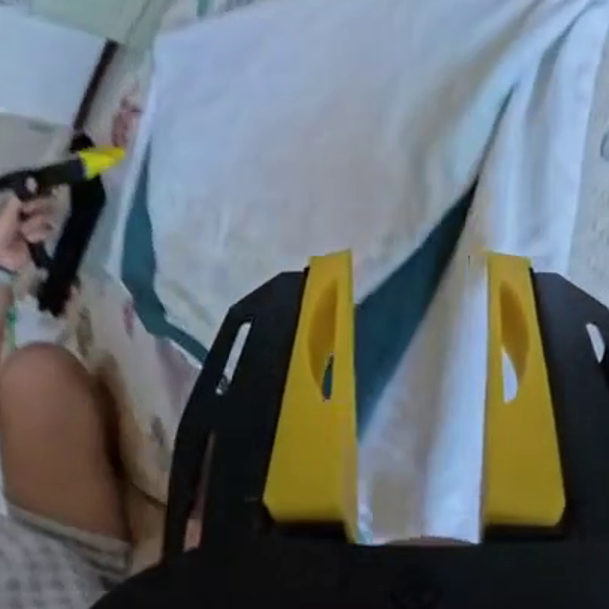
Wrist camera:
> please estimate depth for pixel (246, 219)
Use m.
0.349
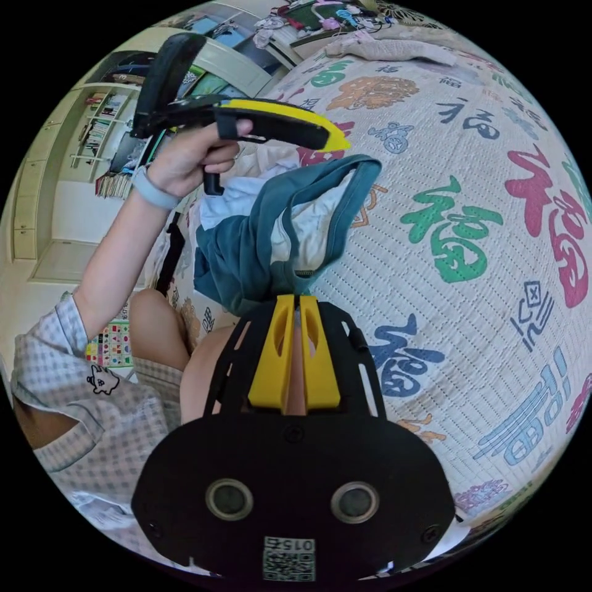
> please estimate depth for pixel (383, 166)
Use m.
0.176
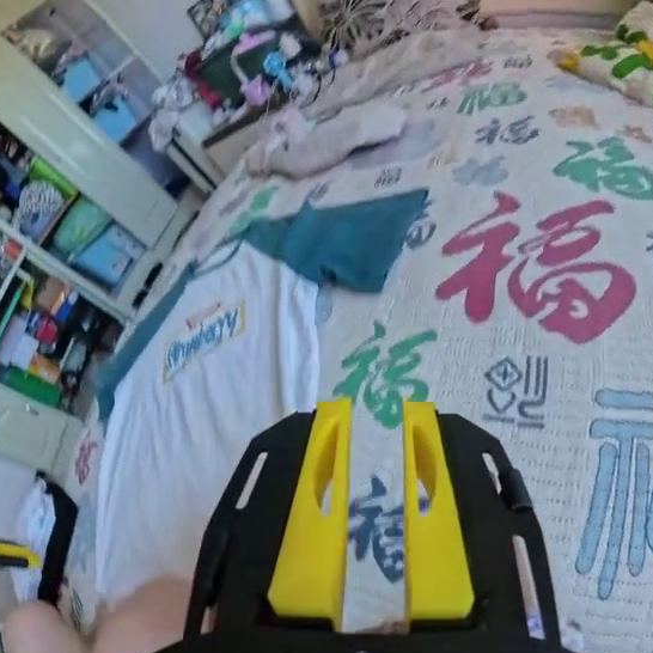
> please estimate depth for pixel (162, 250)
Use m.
2.474
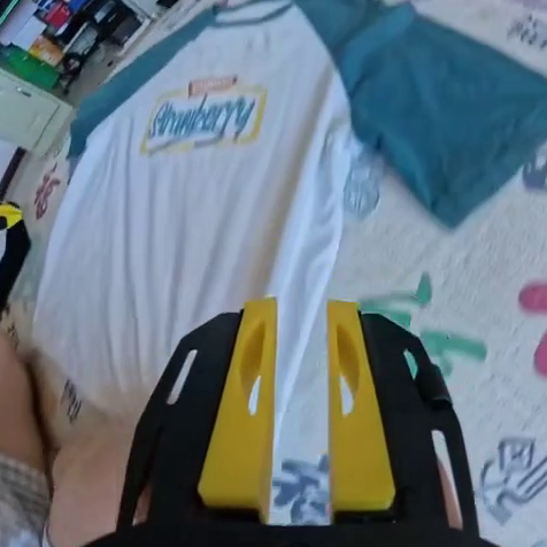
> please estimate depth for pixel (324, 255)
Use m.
0.289
